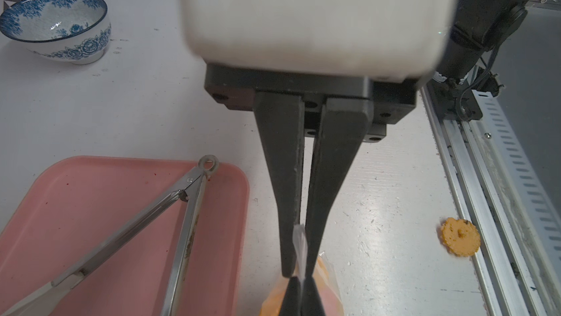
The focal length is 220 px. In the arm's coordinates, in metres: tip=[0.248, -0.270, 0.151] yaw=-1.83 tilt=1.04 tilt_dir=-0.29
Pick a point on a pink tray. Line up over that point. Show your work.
Pink tray: pixel (92, 218)
Where the gripper would land: (284, 296)
Offset right in the image: about -0.199 m
Offset up in the image: about 0.064 m
Image right, in the arm's axes = (cos(yaw), sin(yaw)) = (cos(-1.83), sin(-1.83)) = (-0.256, -0.967)
Image up, in the arm's axes = (-sin(yaw), cos(yaw)) = (0.967, -0.256)
Move = offset right * image right + offset up * image up = -0.199 * (-0.256, -0.967) + 0.064 * (0.967, -0.256) = (0.113, 0.176) m
Goal = tip + move = (0.248, -0.270) + (0.113, 0.176) = (0.361, -0.094) m
Length of the move = sqrt(0.113^2 + 0.176^2) = 0.209 m
Lined up already (within 0.02 m)? 0.209 >= 0.02, so no
